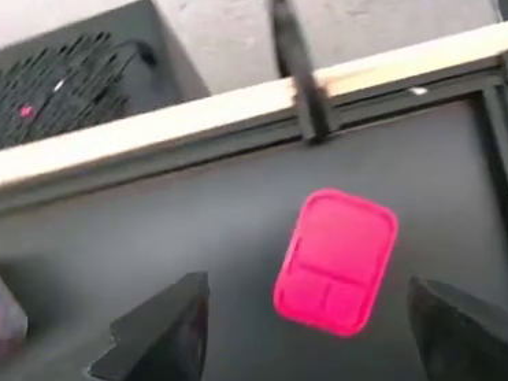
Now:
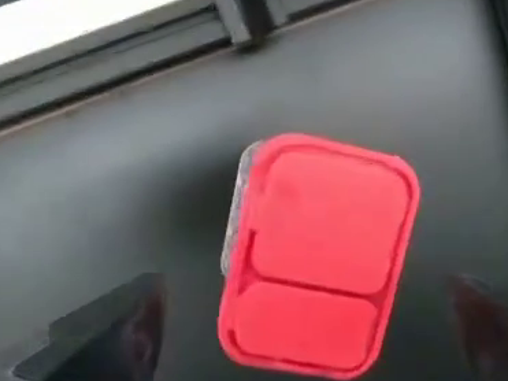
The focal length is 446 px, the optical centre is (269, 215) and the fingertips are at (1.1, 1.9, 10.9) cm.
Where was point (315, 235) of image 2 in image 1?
[333, 245]
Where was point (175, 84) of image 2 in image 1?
[264, 160]
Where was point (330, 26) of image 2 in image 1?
[369, 134]
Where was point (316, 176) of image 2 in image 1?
[336, 212]
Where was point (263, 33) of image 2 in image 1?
[323, 134]
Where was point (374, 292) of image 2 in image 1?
[365, 281]
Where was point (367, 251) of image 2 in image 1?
[361, 257]
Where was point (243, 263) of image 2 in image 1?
[292, 256]
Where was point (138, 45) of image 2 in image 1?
[242, 136]
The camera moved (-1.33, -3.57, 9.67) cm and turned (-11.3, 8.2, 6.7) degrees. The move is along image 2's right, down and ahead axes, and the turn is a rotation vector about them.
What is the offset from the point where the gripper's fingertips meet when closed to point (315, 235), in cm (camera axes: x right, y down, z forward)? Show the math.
Match in image 1: (333, 245)
Lens distortion: small
Without the rotation = (333, 245) rotated by (11.3, -8.2, -6.7) degrees = (267, 153)
Parallax in y = 153 - 235 = -82 px
Pixels from centre = 153 - 215 = -62 px
Depth = (focal length * move down - pixels from centre * move ahead) / parallax = (446 * (-3.57) - (-62) * 9.67) / (-82) = (-1592.22 - (-599.54)) / (-82) = -992.68 / (-82) = 12.1 cm
Right of the camera = (x - centre x) * depth / focal length = (315 - 269) * 12.1 / 446 = 1.2 cm
Down from the camera = (y - centre y) * depth / focal length = (235 - 215) * 12.1 / 446 = 0.5 cm
From the fingertips = (right, down, depth) - fingertips = (1.2, 0.5, 12.1) - (1.1, 1.9, 10.9) = (0.1, -1.4, 1.2) cm
Between the fingers? no
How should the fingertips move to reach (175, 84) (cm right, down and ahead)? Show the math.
Match in image 1: (264, 160)
Lens distortion: small, but the shift is too small to rely on once the turn is undone
Depth: about 19.7 cm
Right of the camera = (x - centre x) * depth / focal length = (175 - 269) * 19.7 / 446 = -4.2 cm
Down from the camera = (y - centre y) * depth / focal length = (84 - 215) * 19.7 / 446 = -5.8 cm
From the fingertips = (right, down, depth) - fingertips = (-4.2, -5.8, 19.7) - (1.1, 1.9, 10.9) = (-5.3, -7.7, 8.8) cm
Between the fingers? no
